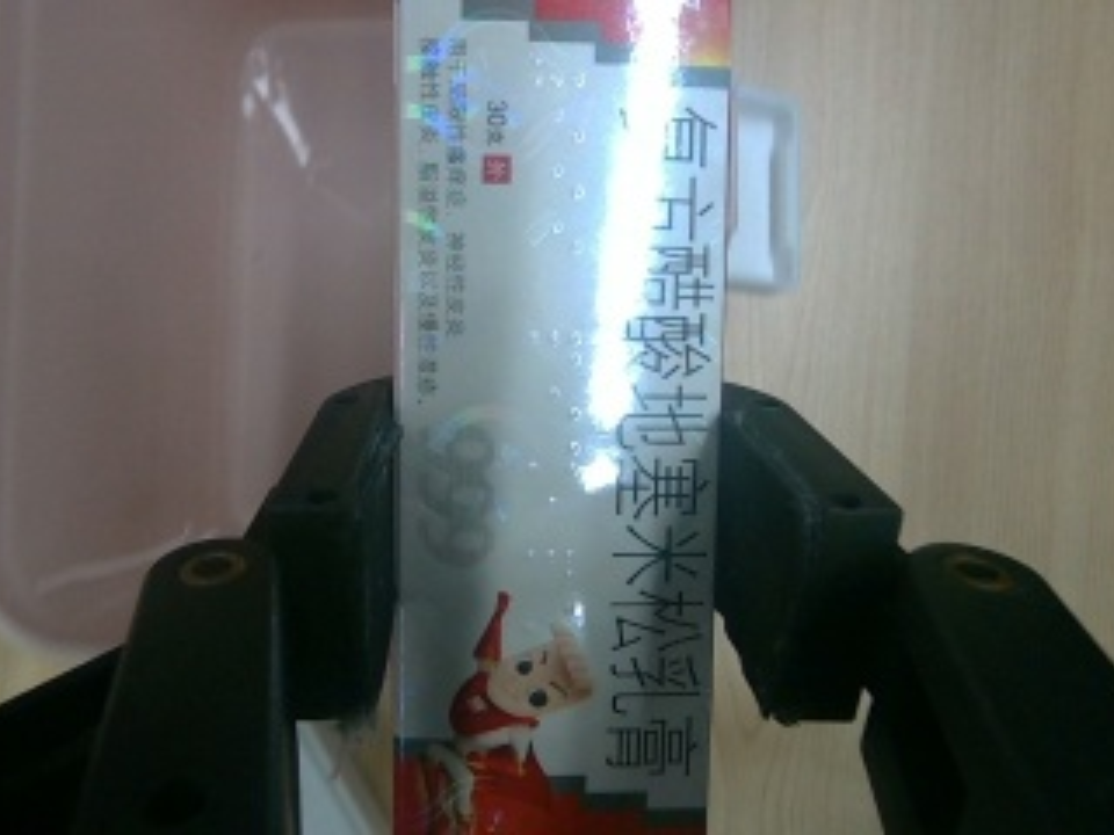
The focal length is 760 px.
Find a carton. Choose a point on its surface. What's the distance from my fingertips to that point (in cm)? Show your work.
Where the fingertips would meet: pixel (545, 468), depth ≈ 11.4 cm
Carton: pixel (562, 398), depth ≈ 9.2 cm
Ahead = object depth - fingertip depth = 9.2 - 11.4 = -2.2 cm
Right of the fingertips ≈ 0.0 cm
Down from the fingertips ≈ -1.0 cm
Total distance = sqrt(ahead^2 + right^2 + down^2) = sqrt((-2.2)^2 + 0.0^2 + (-1.0)^2) = 2.4 cm
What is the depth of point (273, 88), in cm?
30.2
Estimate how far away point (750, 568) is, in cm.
8.4
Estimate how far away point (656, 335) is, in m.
0.092
